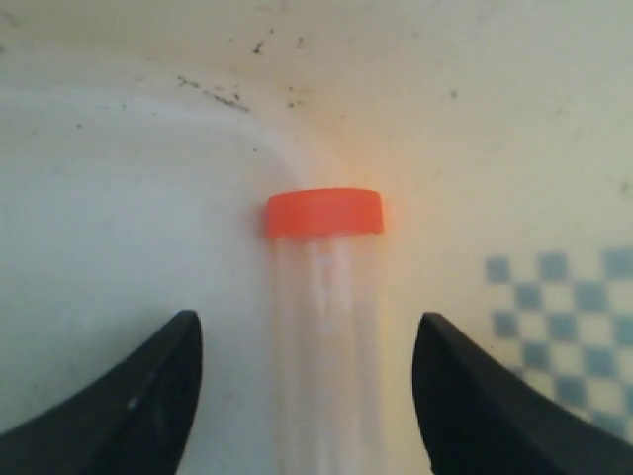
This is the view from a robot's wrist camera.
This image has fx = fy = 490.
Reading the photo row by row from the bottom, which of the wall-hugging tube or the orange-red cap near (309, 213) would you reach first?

the wall-hugging tube

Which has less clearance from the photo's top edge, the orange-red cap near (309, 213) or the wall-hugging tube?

the orange-red cap

